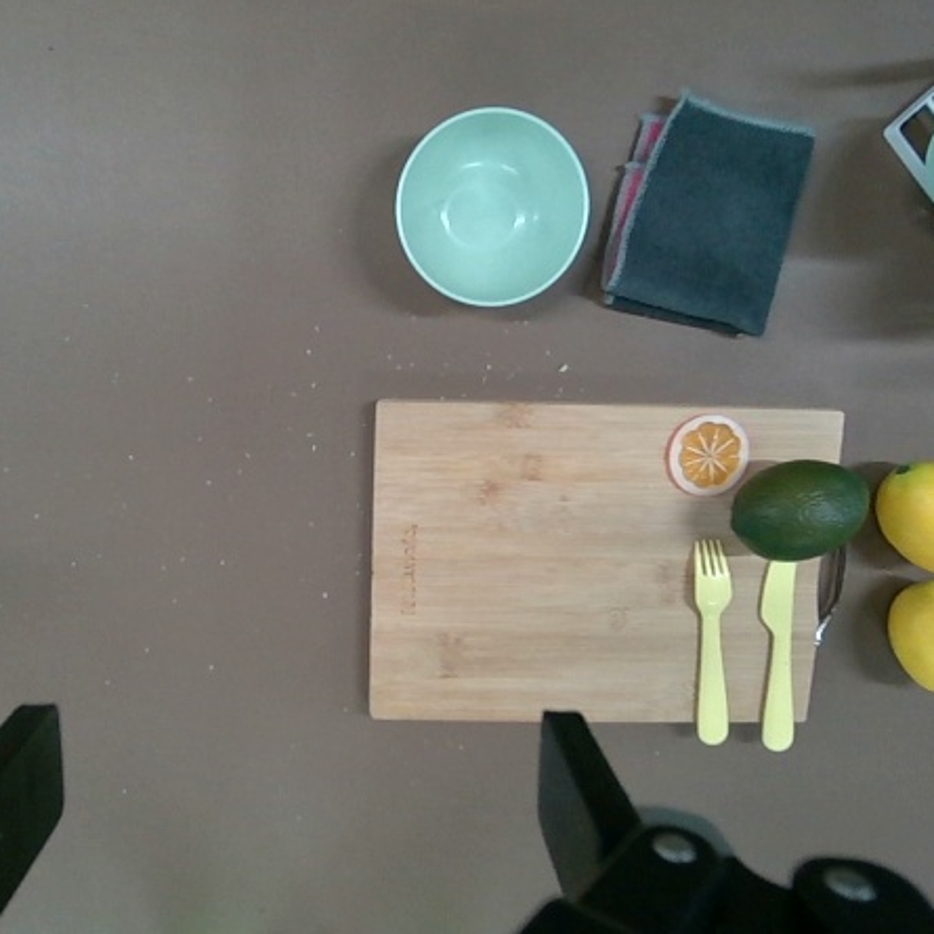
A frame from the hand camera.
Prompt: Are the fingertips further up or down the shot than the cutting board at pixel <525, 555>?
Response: down

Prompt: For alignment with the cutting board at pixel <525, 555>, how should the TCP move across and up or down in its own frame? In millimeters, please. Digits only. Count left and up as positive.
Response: [-131, -75]

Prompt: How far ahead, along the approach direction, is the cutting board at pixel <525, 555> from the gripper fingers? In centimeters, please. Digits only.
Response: 40.8

